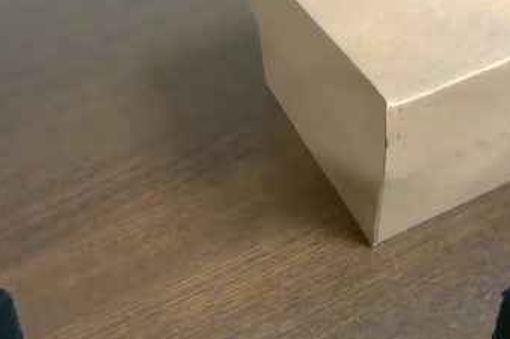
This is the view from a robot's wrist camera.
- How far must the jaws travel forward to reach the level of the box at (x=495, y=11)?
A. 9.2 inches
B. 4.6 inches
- B
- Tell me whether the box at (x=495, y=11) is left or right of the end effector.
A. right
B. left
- A
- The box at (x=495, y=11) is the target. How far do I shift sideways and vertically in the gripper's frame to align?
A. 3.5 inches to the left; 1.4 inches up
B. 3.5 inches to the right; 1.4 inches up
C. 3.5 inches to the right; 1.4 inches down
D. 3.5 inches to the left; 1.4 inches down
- B
